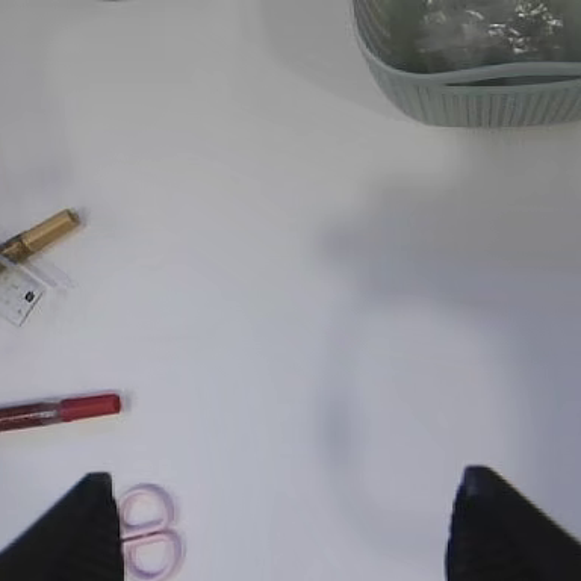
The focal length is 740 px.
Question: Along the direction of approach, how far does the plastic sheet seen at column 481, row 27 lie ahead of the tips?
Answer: About 33 cm

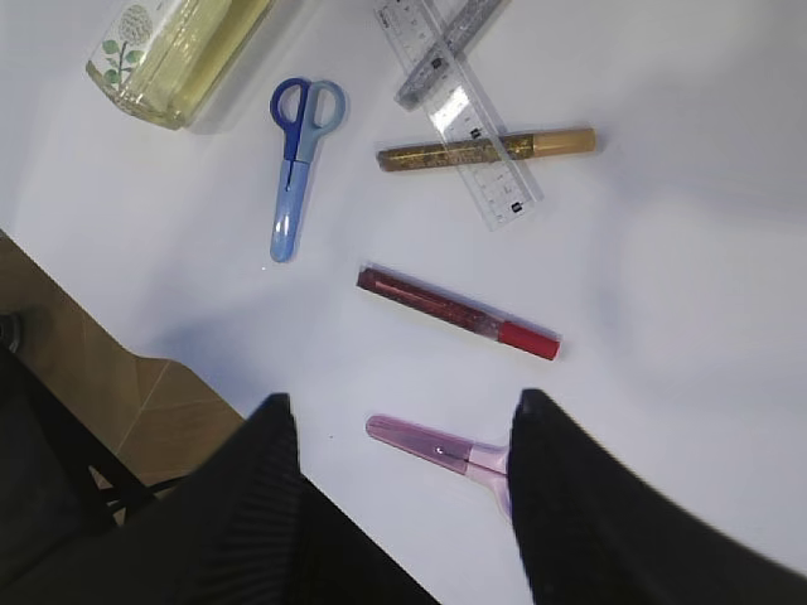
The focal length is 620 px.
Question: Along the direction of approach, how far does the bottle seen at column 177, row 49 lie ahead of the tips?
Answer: About 34 cm

